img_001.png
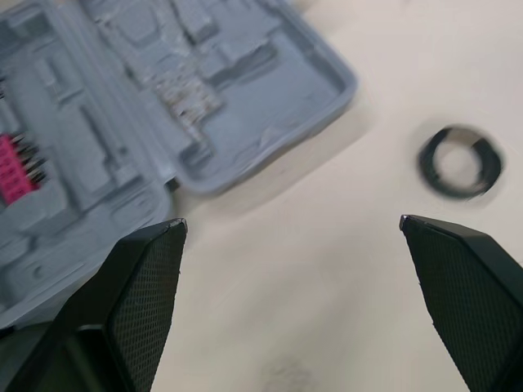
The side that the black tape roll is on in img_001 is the right.
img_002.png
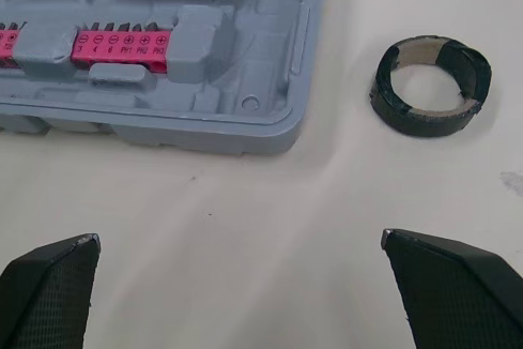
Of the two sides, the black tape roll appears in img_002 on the right.
